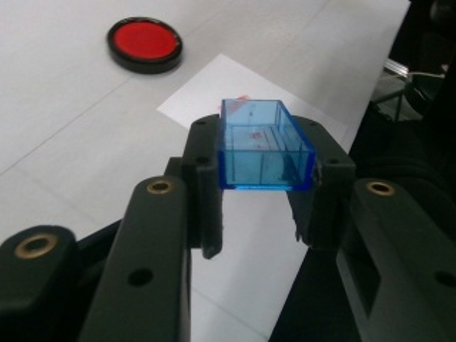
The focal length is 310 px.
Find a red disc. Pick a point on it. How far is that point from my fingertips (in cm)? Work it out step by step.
Where the fingertips would meet: at (246, 157), depth ≈ 10.8 cm
Red disc: at (144, 39), depth ≈ 28.7 cm
Ahead = object depth - fingertip depth = 28.7 - 10.8 = 17.9 cm
Right of the fingertips ≈ -8.6 cm
Down from the fingertips ≈ -11.8 cm
Total distance = √(ahead² + right² + down²) = √(17.9² + (-8.6)² + (-11.8)²) = 23.1 cm
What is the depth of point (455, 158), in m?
0.350
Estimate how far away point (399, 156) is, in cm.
30.4
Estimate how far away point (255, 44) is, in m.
0.341
